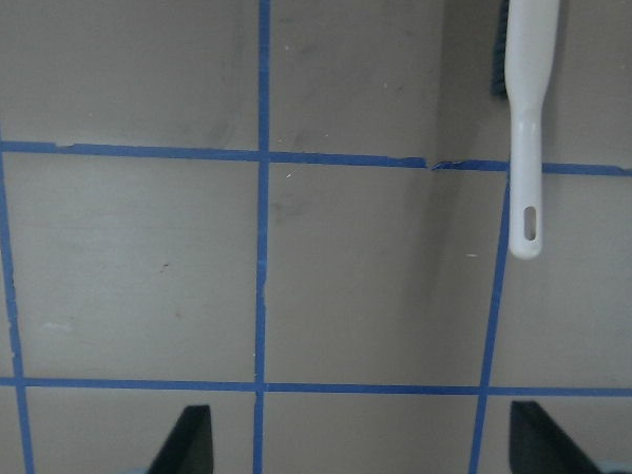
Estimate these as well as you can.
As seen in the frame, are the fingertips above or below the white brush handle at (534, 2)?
below
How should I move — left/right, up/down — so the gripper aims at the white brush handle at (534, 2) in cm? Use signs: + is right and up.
[15.6, 22.3]
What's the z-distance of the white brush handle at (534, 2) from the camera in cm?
38.6
